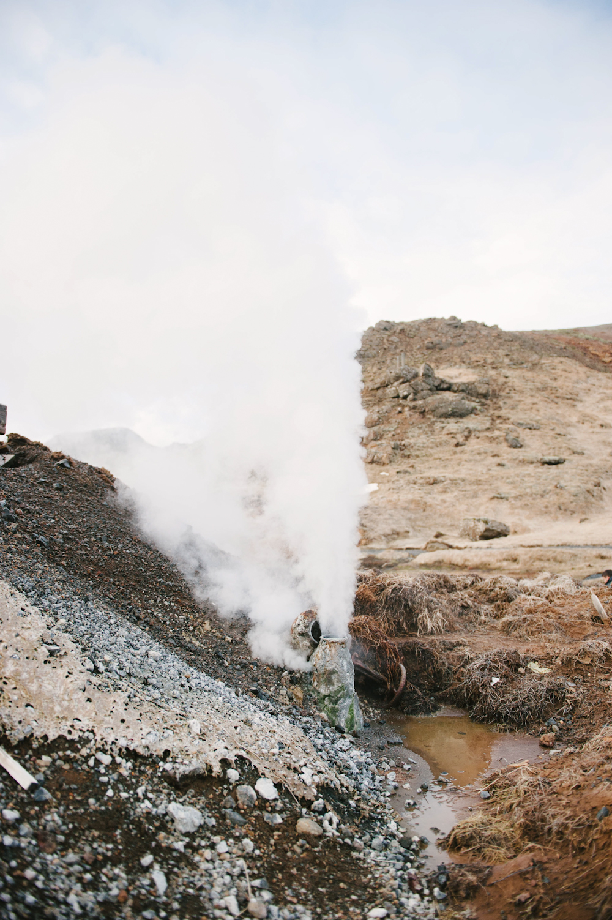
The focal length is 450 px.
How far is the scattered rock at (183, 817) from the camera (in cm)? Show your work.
Opposite edges: (167, 813), (201, 813)
Real span ≈ 28.9 cm
Apparent span = 201 − 167 = 34 px
Distance from the camera = focal length × real span / apparent span = 450 × 28.9 / 34 = 382.5 cm
